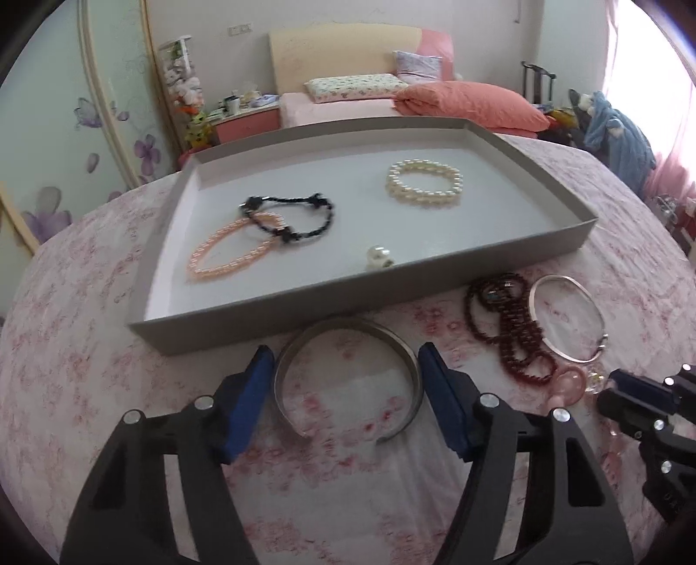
Prompt: I need to know if the point at column 177, row 99 is closer than 68 centimetres to the camera.
Response: No.

Prompt: If I drew a straight line from the point at column 403, row 249 to the point at column 405, row 305, how long would it be, in cm?
Response: Roughly 4.1 centimetres.

Prompt: Measure the straight-line distance from the point at column 177, row 99 to the point at column 299, row 431. Use cm.
Response: Roughly 210.7 centimetres.

Prompt: What's the range from the camera to the point at column 405, row 305, in cm?
Response: Roughly 14.0 centimetres.

